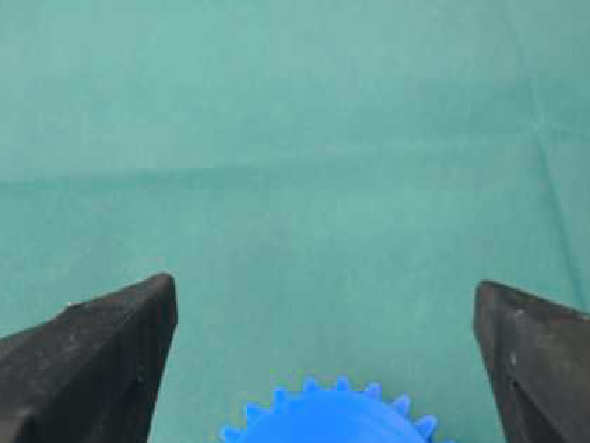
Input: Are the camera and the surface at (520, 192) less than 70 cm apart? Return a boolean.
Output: True
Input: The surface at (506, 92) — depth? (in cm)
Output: 35.8 cm.
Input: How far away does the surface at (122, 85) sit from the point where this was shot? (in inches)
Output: 14.5 in.
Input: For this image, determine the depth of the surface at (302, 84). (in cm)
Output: 36.5 cm.
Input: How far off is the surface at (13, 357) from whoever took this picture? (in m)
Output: 0.106 m.
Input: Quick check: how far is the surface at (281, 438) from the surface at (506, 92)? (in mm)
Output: 182 mm.
